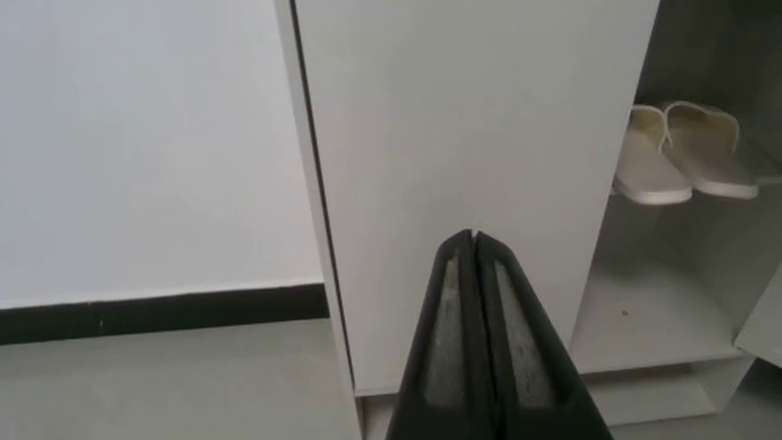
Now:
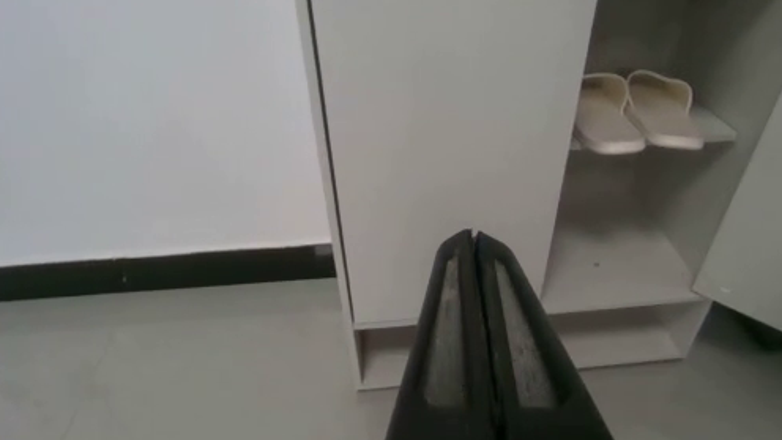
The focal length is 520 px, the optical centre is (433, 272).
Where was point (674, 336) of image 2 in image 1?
[708, 389]
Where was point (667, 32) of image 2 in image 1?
[705, 52]
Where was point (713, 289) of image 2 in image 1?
[759, 345]
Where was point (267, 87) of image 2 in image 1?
[254, 117]
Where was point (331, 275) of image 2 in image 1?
[325, 315]
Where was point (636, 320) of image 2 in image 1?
[665, 370]
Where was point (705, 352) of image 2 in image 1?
[744, 409]
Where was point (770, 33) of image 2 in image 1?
out of view
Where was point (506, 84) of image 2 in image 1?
[535, 132]
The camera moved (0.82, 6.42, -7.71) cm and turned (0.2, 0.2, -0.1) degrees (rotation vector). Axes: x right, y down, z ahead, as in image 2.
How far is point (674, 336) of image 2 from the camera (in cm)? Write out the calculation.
Same point in image 1: (708, 389)
Lens distortion: small
Without the rotation = (708, 389) rotated by (-0.2, -0.2, 0.1) degrees = (706, 391)
Shift in y = 391 - 336 = 55 px
Pixels from centre = 391 - 272 = 119 px
Depth = (focal length · move down - pixels from centre · move ahead) / shift = (520 · 6.42 - 119 · (-7.71)) / 55 = (3338.4 - (-917.49)) / 55 = 4255.89 / 55 = 77.4 cm
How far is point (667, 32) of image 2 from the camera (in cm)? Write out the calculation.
Same point in image 1: (705, 52)
Lens distortion: small
Without the rotation = (705, 52) rotated by (-0.2, -0.2, 0.1) degrees = (703, 55)
Shift in x = 703 - 667 = 36 px
Pixels from centre = 703 - 433 = 270 px
Depth = (focal length · move right - pixels from centre · move ahead) / shift = (520 · 0.82 - 270 · (-7.71)) / 36 = (426.4 - (-2081.7)) / 36 = 2508.1 / 36 = 69.7 cm
